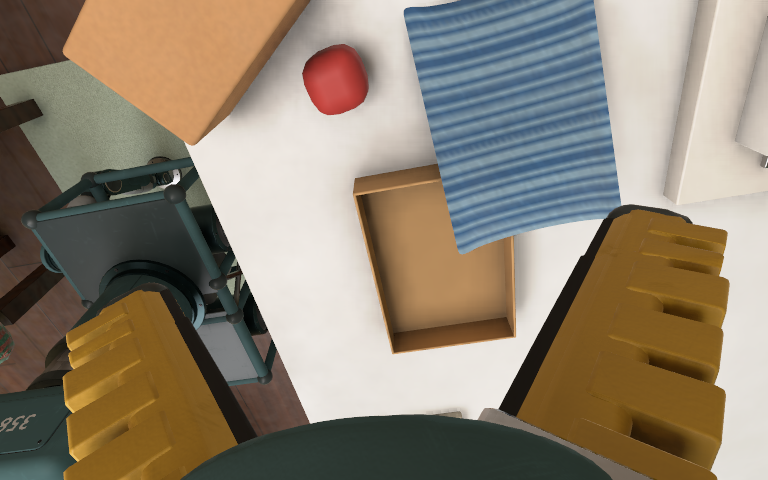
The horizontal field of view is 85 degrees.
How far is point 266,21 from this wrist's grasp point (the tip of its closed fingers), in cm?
23.4

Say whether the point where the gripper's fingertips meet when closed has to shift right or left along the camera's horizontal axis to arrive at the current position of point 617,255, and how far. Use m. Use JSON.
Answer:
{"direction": "right", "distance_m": 0.047}

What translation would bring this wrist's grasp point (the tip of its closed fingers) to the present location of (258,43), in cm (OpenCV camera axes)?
(-8.5, -14.6, 16.3)

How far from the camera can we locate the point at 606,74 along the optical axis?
0.38m

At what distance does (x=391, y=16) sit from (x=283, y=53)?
9.8 centimetres

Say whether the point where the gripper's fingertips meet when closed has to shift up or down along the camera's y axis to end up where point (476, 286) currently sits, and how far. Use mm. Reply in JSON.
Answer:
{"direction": "down", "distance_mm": 41}

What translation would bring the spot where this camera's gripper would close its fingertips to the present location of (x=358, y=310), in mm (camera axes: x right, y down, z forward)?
(-32, 74, 405)

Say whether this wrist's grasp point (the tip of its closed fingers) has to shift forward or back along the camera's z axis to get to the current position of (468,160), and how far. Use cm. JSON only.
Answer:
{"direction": "forward", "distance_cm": 25.2}

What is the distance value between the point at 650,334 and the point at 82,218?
86.7cm

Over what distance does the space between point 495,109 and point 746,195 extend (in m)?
0.31

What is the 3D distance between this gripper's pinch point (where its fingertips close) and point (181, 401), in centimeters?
5.8

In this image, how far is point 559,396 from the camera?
0.202 feet

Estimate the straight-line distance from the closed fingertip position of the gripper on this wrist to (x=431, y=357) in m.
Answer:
0.48

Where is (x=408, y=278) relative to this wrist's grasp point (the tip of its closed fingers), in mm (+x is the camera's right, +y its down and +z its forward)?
(28, 31, 374)

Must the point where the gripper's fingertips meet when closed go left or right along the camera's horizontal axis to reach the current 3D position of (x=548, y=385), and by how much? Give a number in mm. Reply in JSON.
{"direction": "right", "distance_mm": 25}

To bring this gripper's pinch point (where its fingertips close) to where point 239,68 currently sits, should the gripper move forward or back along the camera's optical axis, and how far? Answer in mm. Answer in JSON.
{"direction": "forward", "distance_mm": 171}

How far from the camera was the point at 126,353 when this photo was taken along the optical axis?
0.286 feet

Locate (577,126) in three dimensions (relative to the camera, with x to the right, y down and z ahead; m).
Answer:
(0.164, -0.096, 0.356)

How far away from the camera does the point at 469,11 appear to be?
0.34 metres

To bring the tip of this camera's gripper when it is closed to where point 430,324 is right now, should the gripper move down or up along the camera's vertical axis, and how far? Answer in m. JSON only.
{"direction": "down", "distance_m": 0.093}
